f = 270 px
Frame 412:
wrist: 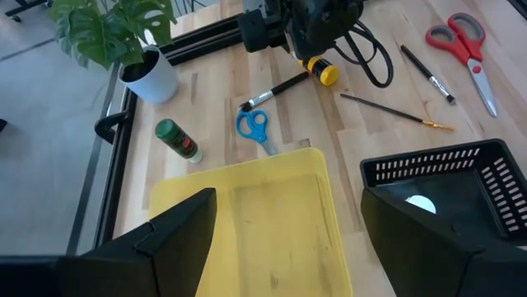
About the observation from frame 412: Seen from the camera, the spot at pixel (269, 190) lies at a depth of 40.6 cm.
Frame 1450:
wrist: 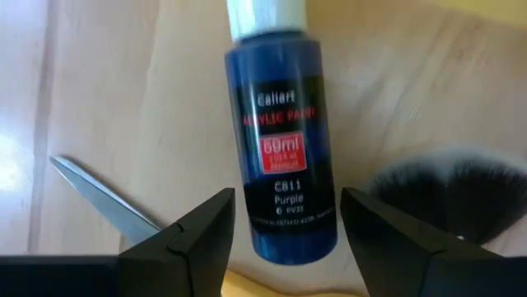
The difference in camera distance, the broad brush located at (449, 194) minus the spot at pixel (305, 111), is 2.9 cm.
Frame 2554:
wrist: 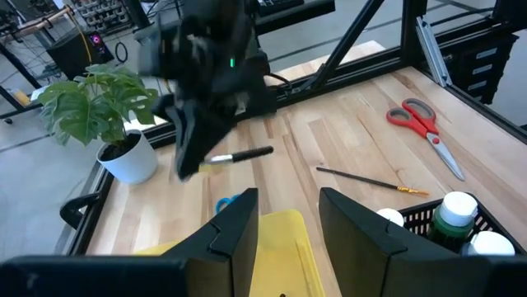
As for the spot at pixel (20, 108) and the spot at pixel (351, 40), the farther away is the spot at pixel (20, 108).
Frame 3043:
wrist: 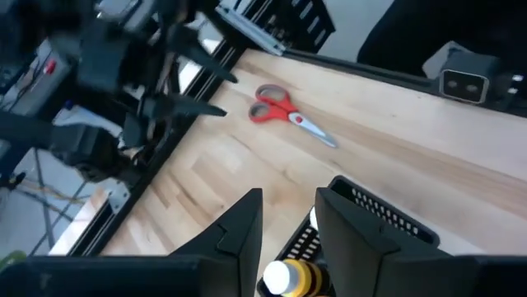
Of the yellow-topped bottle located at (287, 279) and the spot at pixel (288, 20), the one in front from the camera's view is the yellow-topped bottle located at (287, 279).
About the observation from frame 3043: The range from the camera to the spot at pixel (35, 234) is 259.0 cm.
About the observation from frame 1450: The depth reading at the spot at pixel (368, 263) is 8.5 cm.
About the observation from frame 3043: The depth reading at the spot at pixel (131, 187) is 54.9 cm.
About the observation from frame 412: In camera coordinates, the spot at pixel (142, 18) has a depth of 42.8 cm.
